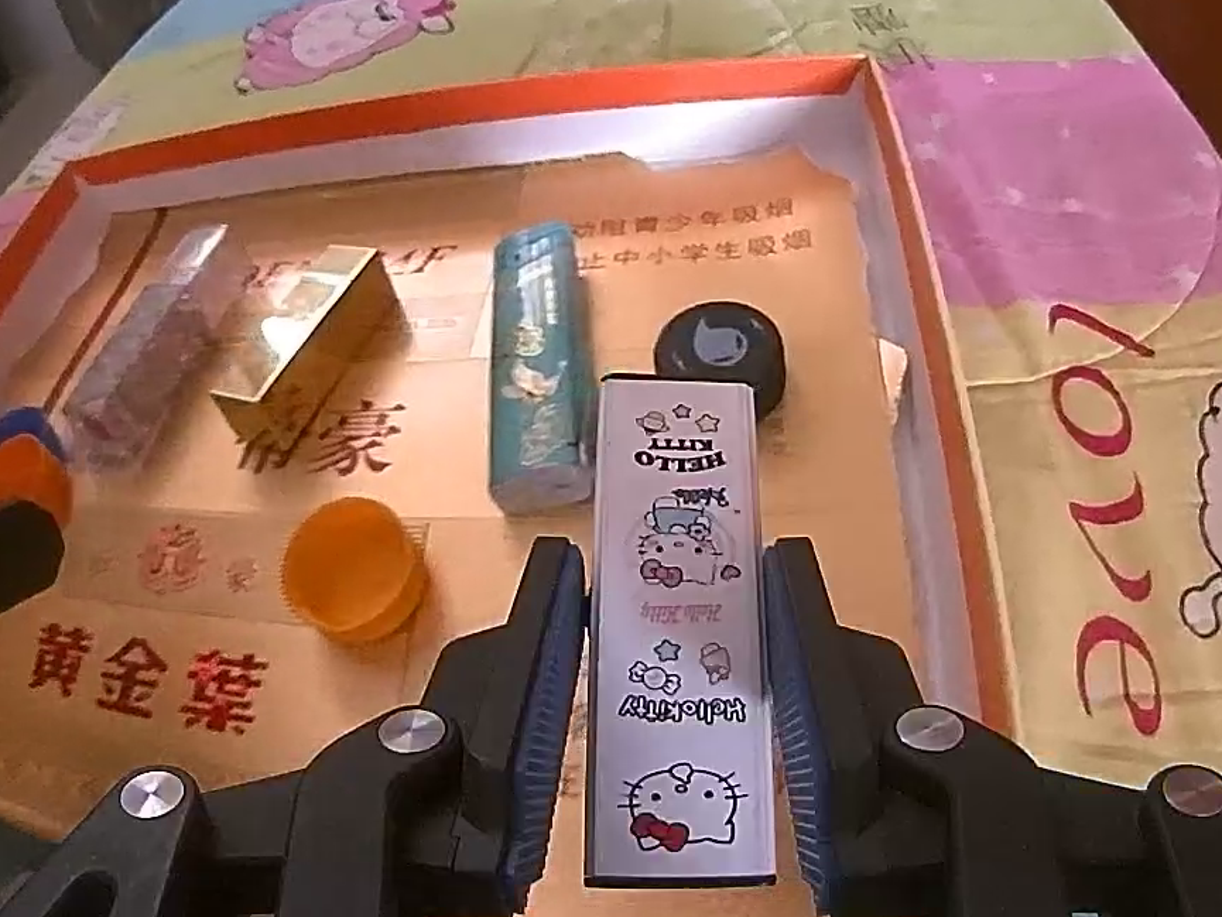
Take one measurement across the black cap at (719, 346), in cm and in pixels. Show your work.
Real size ~ 3.0 cm
Opposite edges: (666, 323), (785, 375)
Size in pixels = sqrt((785 - 666)**2 + (375 - 323)**2) = 130 px
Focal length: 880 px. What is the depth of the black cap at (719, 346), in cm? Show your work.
Depth = focal length * real size / size in pixels = 880 * 3.0 / 130 = 20.3 cm
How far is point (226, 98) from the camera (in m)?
0.36
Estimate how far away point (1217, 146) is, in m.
0.64
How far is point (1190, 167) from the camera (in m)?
0.25
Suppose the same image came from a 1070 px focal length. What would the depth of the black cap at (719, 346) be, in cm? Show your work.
Depth = focal length * real size / size in pixels = 1070 * 3.0 / 130 = 24.7 cm
